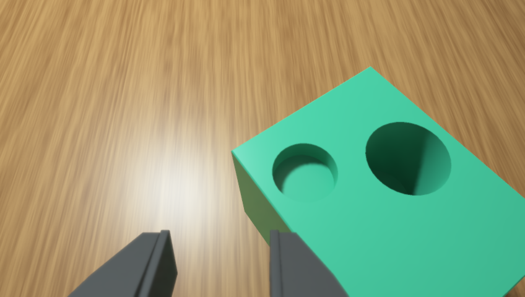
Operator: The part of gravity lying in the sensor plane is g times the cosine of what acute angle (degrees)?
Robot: 61°
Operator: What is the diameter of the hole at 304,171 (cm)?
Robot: 2.4 cm
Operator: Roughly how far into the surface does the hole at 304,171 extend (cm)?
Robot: 1.0 cm
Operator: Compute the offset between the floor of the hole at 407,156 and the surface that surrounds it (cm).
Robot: 4.4 cm
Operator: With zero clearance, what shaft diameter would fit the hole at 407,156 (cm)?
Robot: 3.1 cm
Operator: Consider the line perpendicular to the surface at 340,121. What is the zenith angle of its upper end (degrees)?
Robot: 0°
